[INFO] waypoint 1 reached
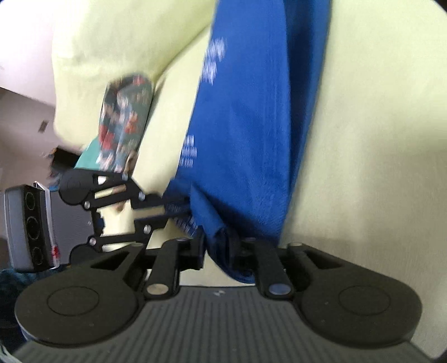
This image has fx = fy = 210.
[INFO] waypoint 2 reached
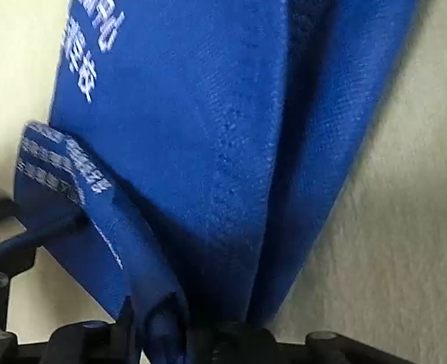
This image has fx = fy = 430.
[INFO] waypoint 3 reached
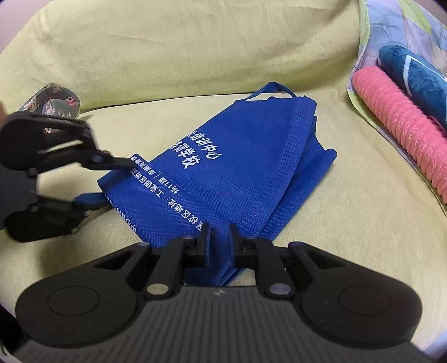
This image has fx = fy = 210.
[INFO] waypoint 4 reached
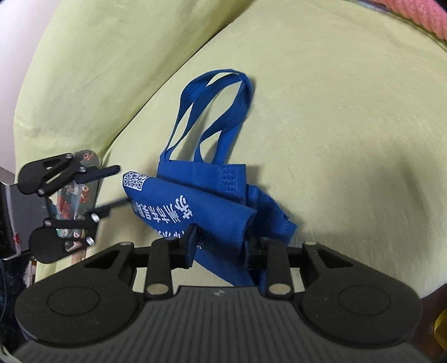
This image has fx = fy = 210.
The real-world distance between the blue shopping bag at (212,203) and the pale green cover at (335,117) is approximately 123 mm.
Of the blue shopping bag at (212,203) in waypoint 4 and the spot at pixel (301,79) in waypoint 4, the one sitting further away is the spot at pixel (301,79) in waypoint 4.
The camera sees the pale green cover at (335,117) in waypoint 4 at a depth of 151 mm.
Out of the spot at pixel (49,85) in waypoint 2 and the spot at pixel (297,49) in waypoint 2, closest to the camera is the spot at pixel (297,49) in waypoint 2.
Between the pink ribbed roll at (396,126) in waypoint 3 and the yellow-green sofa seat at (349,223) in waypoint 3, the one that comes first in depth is the yellow-green sofa seat.
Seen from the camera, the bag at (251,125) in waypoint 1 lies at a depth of 160 mm.
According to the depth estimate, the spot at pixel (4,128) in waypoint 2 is 338 mm from the camera.
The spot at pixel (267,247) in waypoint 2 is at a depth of 150 mm.
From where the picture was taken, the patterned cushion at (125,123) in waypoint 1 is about 470 mm away.
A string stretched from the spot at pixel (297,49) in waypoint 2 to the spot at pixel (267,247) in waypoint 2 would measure 69 mm.
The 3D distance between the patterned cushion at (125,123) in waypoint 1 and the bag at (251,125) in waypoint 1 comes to 413 mm.
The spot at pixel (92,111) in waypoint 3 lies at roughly 515 mm from the camera.
